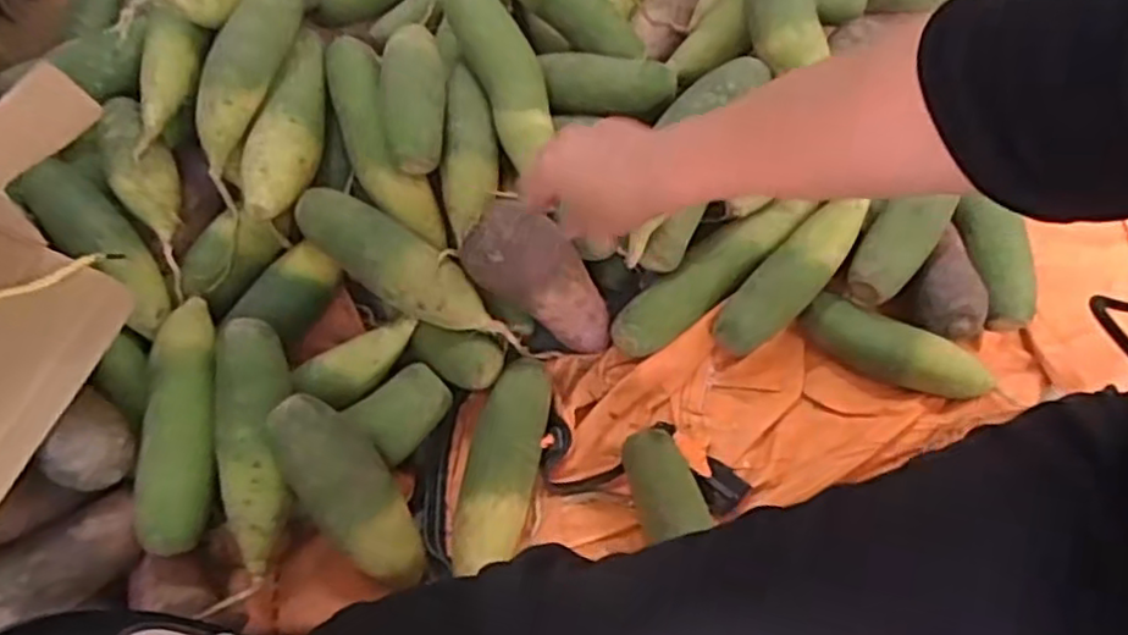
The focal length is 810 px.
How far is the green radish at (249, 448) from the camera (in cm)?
63.1
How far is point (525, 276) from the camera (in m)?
0.677
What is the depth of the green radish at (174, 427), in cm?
63.9
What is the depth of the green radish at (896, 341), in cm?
73.7
